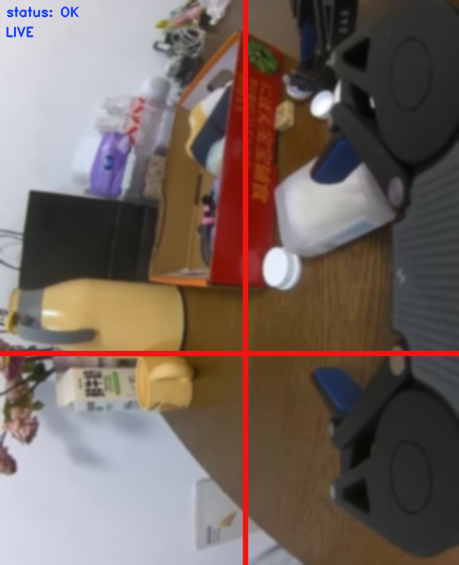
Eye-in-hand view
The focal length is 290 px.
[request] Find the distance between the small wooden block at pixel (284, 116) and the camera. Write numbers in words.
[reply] Two hundred seventy-two millimetres.
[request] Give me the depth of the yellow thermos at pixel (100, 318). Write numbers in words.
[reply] Four hundred twenty-five millimetres.
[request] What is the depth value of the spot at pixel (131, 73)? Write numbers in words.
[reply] Six hundred forty-five millimetres.
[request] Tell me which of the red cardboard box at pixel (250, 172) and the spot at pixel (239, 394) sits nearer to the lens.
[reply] The red cardboard box at pixel (250, 172).
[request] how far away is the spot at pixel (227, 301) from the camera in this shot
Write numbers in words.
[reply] Three hundred seventy millimetres.
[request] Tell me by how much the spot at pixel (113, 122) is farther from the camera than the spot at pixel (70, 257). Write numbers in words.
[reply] Ninety-five millimetres.
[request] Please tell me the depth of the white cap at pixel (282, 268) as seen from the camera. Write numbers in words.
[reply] Two hundred fifty-seven millimetres.
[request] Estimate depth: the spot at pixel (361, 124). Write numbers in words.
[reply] Seventy millimetres.
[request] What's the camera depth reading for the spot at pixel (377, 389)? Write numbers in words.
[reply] Sixty-five millimetres.
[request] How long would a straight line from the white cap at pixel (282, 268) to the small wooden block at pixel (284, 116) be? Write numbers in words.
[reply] One hundred sixty-eight millimetres.
